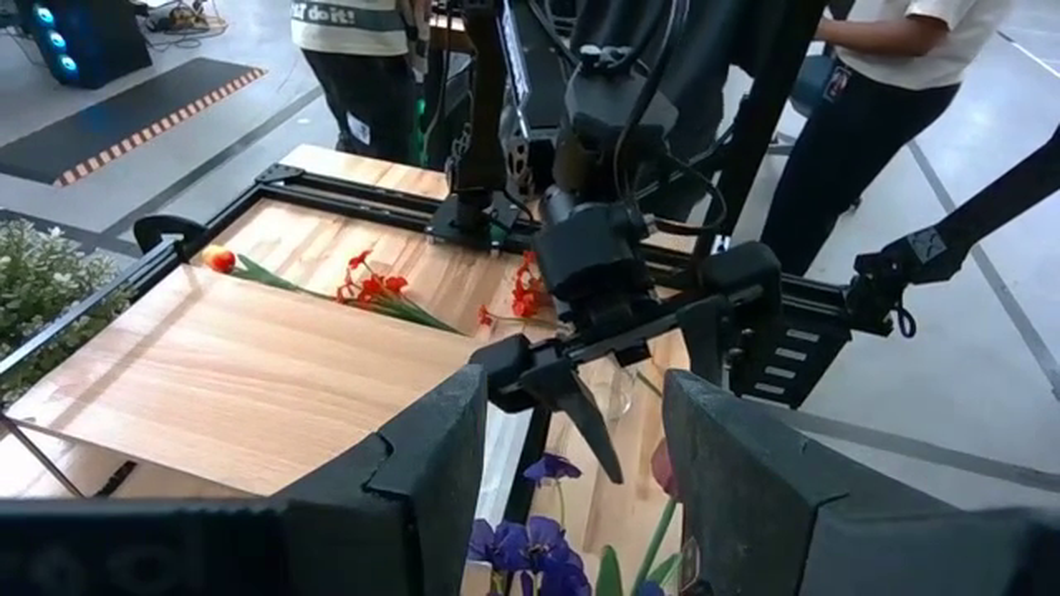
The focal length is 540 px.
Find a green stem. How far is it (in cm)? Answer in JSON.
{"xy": [664, 522], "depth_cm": 53.2}
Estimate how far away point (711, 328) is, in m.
0.292
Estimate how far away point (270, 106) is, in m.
2.916
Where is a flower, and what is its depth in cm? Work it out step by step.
Pixel: (554, 466)
Edge pixels: (523, 472), (572, 463)
Apparent span = √((572 - 523)² + (472 - 463)²) = 50 px
Real span ≈ 2.9 cm
Depth = focal length · real span / apparent span = 540 · 2.9 / 50 = 31.3 cm
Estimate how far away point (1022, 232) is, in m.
2.671
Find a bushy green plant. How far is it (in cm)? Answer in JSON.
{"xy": [50, 275], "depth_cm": 46.4}
